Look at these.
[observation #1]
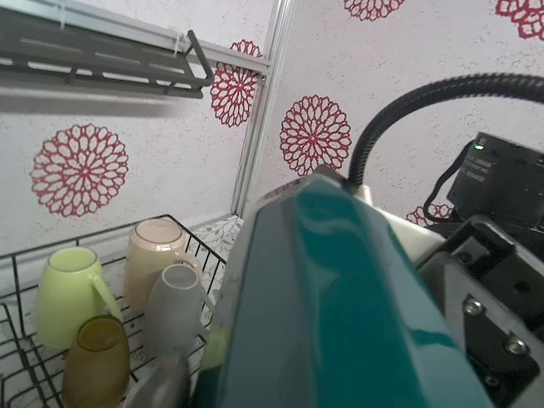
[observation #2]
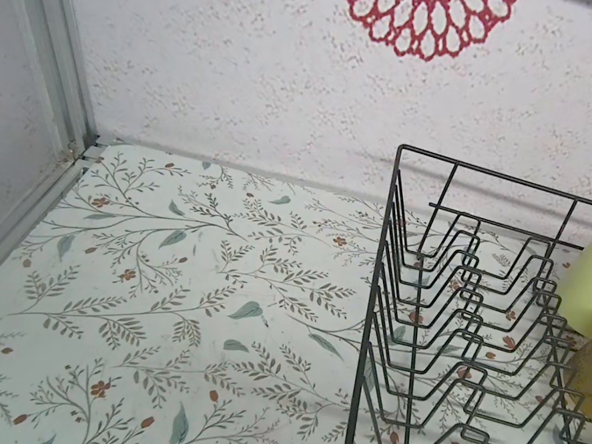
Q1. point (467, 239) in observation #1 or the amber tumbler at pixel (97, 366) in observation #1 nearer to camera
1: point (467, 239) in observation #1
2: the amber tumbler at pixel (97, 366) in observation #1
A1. 1: point (467, 239) in observation #1

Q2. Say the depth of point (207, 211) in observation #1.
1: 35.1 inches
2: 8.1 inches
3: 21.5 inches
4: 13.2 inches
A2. 1: 35.1 inches

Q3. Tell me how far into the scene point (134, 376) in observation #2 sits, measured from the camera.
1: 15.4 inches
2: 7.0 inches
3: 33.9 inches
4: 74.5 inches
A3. 1: 15.4 inches

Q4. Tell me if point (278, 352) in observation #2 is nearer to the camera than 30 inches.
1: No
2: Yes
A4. 2: Yes

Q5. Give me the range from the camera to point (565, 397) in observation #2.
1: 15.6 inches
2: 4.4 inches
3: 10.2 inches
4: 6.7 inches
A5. 1: 15.6 inches

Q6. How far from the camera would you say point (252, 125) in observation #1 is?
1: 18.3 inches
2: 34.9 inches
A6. 2: 34.9 inches

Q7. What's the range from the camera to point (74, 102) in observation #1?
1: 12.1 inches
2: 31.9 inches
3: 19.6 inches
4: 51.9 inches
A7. 3: 19.6 inches

